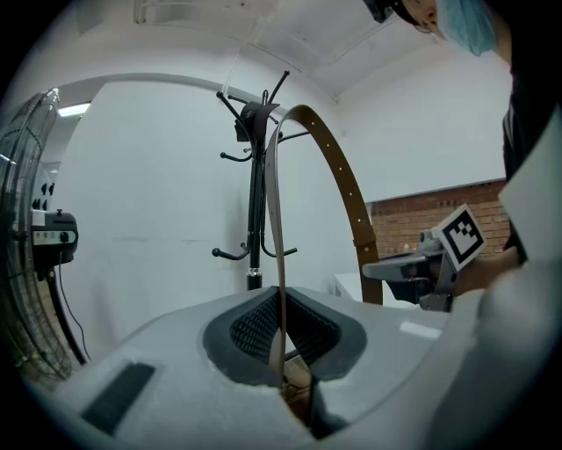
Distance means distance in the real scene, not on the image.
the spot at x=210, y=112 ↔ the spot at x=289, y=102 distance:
27.9 inches
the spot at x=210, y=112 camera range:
25.5 inches
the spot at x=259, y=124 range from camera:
13.7 inches
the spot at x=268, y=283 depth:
32.1 inches
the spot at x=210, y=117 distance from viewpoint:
25.6 inches
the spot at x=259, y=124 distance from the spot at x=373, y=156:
53.6 inches
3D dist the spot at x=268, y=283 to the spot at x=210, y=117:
45.0 inches
